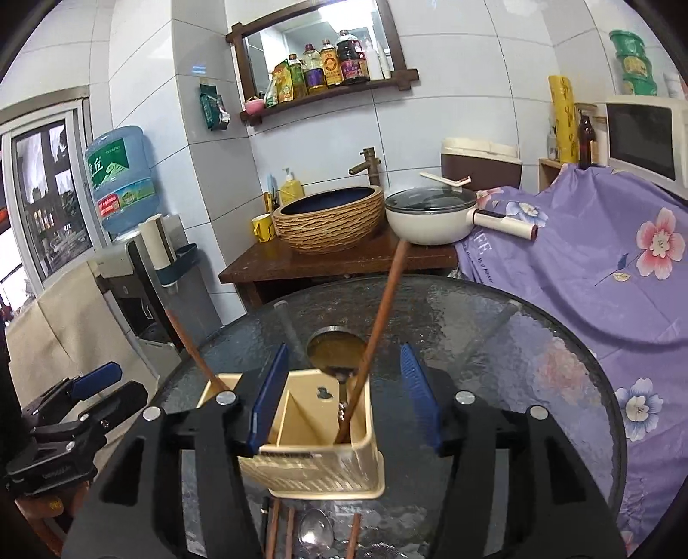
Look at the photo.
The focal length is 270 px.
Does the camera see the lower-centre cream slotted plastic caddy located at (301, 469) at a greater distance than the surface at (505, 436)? yep
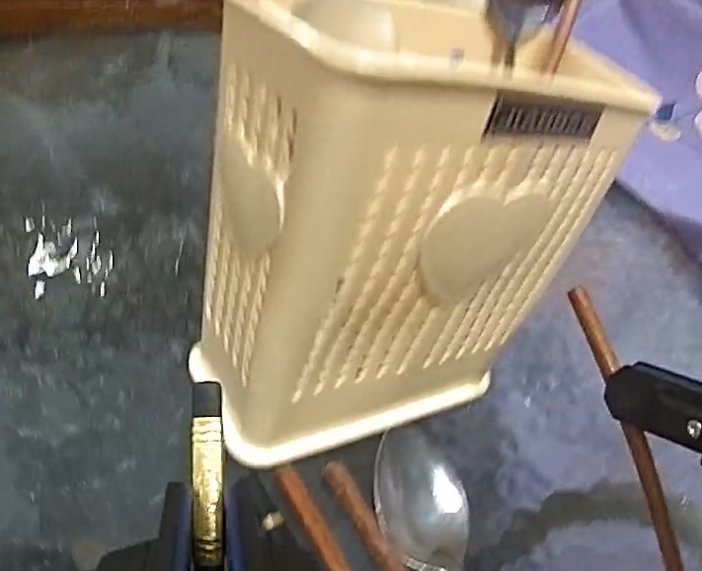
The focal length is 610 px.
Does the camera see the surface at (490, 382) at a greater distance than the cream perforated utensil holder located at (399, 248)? yep
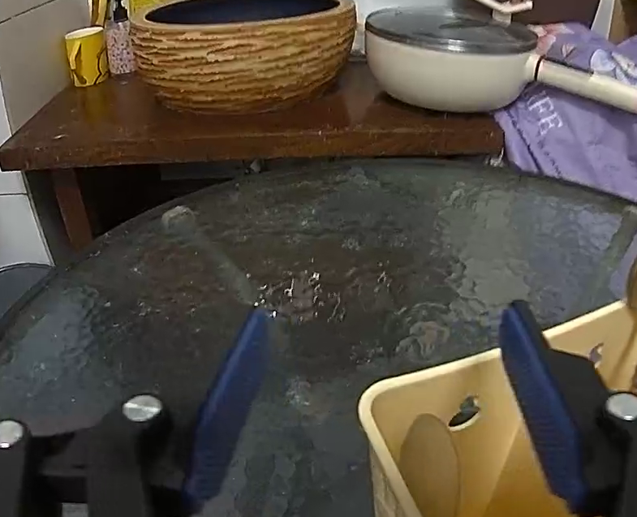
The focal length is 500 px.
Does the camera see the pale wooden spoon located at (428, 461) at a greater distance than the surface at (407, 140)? nope
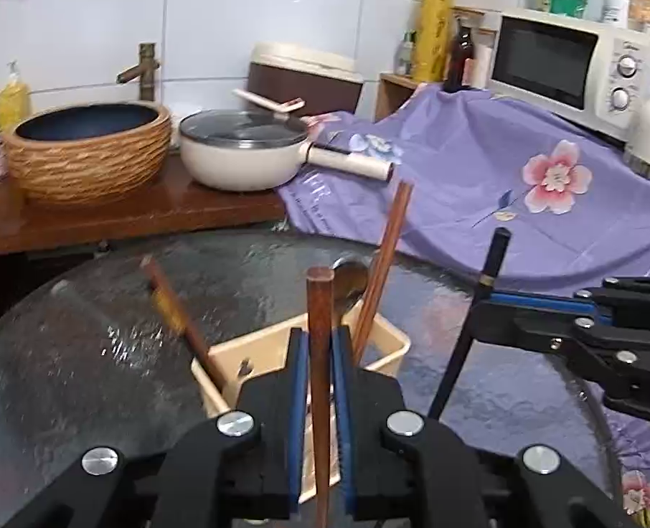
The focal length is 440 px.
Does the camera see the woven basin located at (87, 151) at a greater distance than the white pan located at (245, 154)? nope
